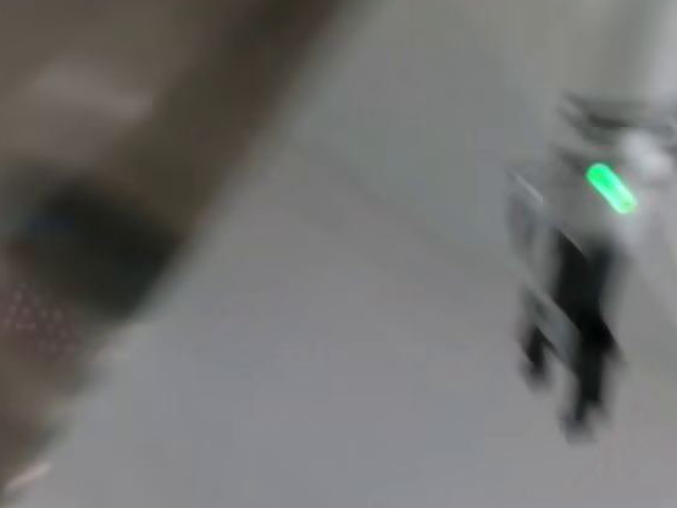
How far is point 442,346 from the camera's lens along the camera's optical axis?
0.432m

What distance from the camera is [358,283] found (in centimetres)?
40.9

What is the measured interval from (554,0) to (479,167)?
91mm

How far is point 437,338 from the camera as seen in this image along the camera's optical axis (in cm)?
43.0

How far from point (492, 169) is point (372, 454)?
0.570 ft

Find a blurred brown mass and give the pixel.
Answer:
(93, 128)

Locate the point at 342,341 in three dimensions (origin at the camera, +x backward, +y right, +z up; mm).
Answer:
(-410, 2, -49)

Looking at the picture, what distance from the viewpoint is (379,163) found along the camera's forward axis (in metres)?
0.395

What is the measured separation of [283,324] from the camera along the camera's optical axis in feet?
1.309

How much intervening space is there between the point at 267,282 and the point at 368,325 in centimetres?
6.4

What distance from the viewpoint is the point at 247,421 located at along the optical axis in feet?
1.297

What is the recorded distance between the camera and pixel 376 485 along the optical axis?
1.380 feet

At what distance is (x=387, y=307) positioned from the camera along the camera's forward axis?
1.367ft

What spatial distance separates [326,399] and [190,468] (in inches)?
3.13

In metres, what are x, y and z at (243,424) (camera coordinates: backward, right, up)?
(-0.395, -0.051, -0.091)
